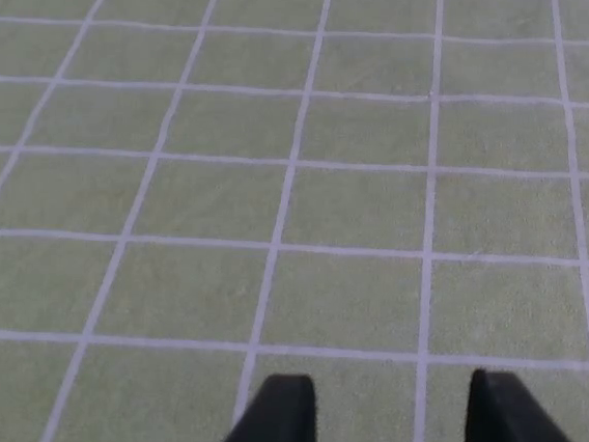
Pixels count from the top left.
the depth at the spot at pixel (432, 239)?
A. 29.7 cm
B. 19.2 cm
A. 29.7 cm
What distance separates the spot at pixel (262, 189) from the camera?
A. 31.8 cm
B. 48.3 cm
A. 31.8 cm
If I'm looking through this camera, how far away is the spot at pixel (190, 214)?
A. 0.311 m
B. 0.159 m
A. 0.311 m
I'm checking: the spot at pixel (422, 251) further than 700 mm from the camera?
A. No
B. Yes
A. No
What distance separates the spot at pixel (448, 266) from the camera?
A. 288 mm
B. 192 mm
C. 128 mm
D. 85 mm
A. 288 mm
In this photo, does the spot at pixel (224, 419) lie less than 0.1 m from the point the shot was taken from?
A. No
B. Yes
A. No
